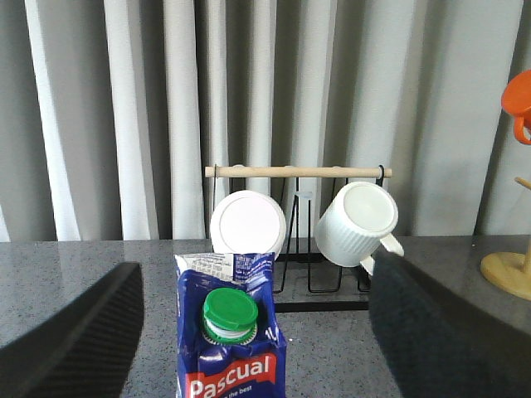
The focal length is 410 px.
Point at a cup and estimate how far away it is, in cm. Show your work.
Position in the image: (358, 221)
Opposite edges: (329, 206), (401, 255)
Apparent span = √((401 − 329)² + (255 − 206)²) = 87 px
Physical span ≈ 10.0 cm
Depth = focal length × physical span ÷ apparent span = 410 × 10.0 ÷ 87 = 47.1 cm
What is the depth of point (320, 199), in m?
0.65
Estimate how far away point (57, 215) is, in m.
0.67
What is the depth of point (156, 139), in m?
0.66
